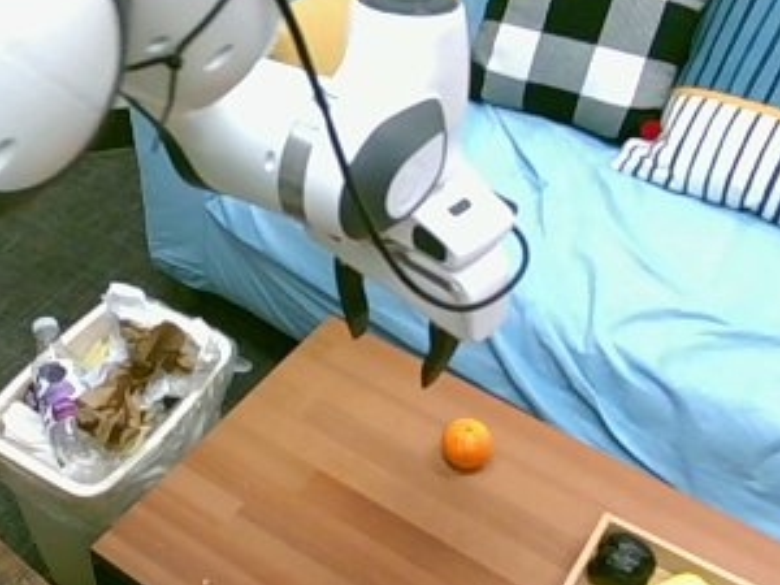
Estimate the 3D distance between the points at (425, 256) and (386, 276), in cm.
7.8
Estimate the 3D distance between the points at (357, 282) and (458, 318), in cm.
13.3
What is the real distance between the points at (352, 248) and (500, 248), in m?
0.14
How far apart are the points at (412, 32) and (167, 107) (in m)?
0.24
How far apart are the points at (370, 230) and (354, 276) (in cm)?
22.4
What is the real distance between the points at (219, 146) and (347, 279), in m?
0.26
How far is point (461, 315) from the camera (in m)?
0.79
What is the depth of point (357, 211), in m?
0.65
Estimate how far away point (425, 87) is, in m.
0.67
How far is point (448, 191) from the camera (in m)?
0.76
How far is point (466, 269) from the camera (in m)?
0.76
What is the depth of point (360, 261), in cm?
86.2
